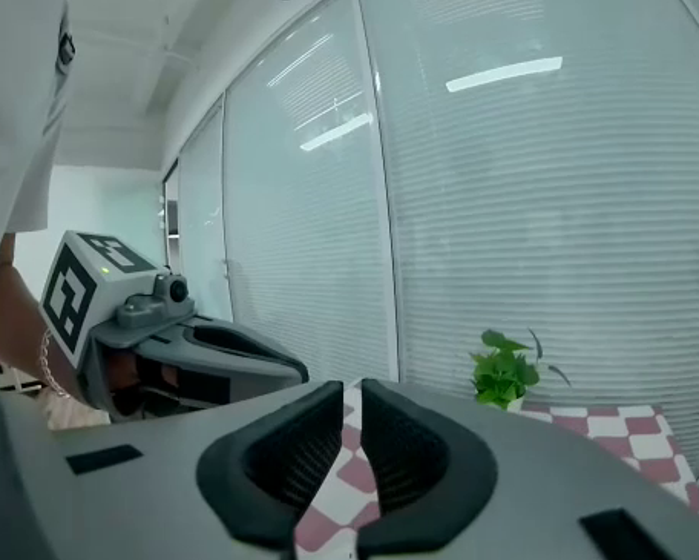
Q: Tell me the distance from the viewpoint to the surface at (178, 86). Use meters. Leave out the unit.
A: 1.852
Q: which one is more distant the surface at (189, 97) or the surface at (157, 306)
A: surface at (189, 97)
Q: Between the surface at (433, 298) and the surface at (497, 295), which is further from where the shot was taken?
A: surface at (433, 298)
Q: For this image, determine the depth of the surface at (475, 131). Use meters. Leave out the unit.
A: 0.472
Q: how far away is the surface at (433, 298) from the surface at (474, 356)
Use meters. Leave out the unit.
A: 0.213
